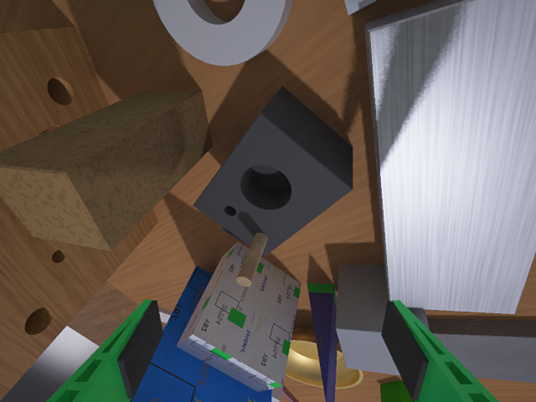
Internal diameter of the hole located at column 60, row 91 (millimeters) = 16
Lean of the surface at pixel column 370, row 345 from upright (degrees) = 90
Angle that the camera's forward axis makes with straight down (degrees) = 39
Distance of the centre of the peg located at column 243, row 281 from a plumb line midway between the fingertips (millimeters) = 28
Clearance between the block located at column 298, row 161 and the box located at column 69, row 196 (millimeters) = 15
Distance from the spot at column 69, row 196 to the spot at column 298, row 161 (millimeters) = 95
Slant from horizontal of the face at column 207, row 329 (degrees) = 90
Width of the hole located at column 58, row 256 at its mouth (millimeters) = 9
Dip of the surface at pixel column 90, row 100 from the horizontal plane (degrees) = 90
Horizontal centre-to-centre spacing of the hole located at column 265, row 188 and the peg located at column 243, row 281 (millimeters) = 38
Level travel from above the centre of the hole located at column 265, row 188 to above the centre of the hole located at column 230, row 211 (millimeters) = 30
